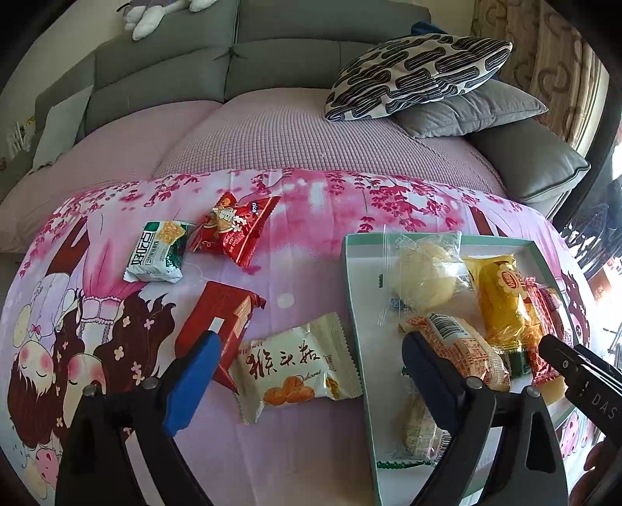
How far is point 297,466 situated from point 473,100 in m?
0.65

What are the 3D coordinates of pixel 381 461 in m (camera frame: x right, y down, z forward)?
(0.049, 0.131, 0.117)

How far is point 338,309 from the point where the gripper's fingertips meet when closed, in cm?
6.9

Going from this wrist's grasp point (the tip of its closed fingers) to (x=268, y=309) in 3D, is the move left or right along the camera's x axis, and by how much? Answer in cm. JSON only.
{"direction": "left", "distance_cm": 3.4}

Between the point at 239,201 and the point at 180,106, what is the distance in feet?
2.20

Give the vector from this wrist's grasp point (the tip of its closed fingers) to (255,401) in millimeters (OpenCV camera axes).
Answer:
(-35, 51, 3)

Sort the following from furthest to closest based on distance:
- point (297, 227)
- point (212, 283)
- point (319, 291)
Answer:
point (297, 227) > point (319, 291) > point (212, 283)

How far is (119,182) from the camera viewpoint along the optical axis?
0.34 m

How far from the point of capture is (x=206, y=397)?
146 mm

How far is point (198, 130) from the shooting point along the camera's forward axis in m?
0.42

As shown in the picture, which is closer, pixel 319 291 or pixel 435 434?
pixel 435 434

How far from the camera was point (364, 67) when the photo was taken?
354 millimetres

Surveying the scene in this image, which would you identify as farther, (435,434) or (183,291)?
(183,291)

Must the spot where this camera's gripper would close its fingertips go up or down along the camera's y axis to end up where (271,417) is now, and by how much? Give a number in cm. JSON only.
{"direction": "down", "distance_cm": 6.9}

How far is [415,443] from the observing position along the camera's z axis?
0.11m

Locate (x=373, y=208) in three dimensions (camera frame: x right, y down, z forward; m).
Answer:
(0.075, -0.069, 0.267)

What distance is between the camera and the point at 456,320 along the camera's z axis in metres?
0.15

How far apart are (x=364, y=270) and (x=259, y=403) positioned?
14.3cm

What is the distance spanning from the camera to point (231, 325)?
15.4 cm

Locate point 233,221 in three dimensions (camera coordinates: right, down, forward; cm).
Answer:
(-6.6, -4.0, 19.4)

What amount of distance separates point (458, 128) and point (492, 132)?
0.12m

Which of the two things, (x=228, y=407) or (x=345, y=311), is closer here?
(x=228, y=407)

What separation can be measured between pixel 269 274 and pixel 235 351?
0.08 metres

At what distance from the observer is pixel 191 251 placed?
22.3 cm

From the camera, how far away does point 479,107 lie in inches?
12.77

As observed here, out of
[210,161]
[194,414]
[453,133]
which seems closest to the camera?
[194,414]

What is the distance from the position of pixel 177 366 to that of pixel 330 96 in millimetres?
527
